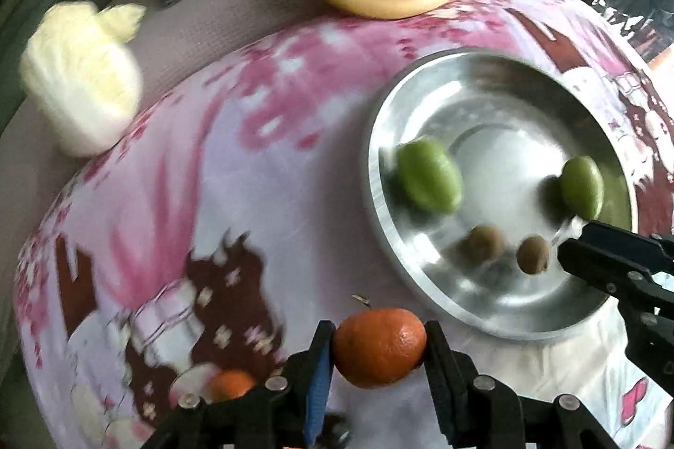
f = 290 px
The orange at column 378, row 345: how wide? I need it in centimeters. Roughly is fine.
4
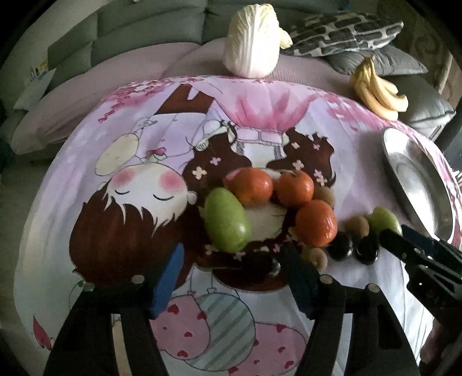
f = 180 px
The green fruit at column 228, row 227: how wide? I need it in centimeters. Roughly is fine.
3
